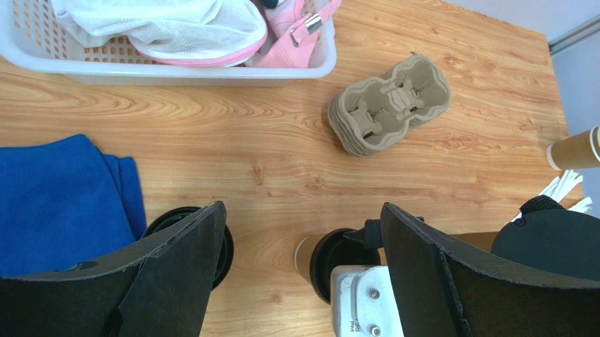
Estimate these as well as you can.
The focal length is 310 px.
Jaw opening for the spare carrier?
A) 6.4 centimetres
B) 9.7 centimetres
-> B
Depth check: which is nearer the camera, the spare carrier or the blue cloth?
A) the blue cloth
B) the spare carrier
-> A
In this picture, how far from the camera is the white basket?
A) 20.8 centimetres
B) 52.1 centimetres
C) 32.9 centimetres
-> C
